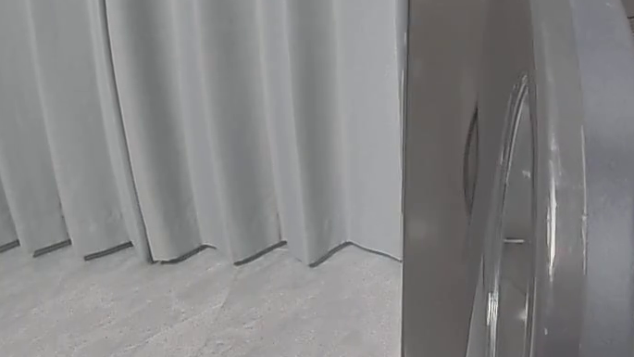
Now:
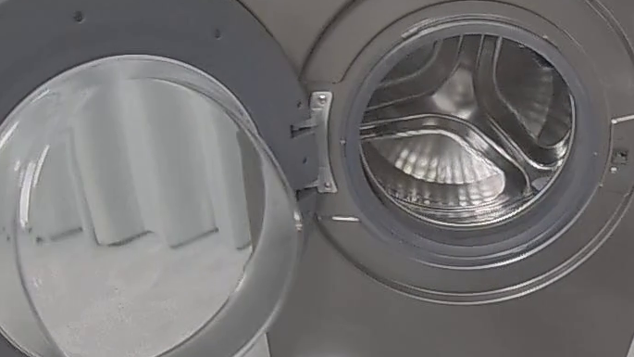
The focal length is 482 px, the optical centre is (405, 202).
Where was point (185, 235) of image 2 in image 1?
[251, 250]
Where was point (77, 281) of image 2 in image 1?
[135, 304]
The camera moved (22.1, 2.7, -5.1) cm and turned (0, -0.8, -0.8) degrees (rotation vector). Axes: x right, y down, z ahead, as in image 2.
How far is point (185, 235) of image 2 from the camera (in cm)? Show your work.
In image 1: (251, 250)
Lens distortion: too large to triangulate
Depth ≈ 122.9 cm
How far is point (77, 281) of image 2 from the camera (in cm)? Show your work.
In image 1: (135, 304)
Lens distortion: too large to triangulate
Depth ≈ 106.8 cm
